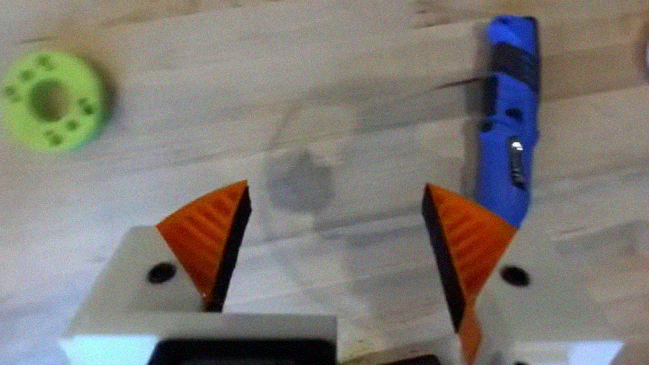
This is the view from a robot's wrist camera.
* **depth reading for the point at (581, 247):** 0.39 m
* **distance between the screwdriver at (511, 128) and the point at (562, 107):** 0.09 m
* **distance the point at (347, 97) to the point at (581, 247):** 0.30 m
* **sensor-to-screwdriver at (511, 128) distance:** 0.34 m
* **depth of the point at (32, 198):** 0.36 m
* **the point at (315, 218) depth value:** 0.37 m
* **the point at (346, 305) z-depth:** 0.39 m
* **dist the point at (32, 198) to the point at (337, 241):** 0.30 m
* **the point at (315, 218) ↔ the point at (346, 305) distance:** 0.10 m
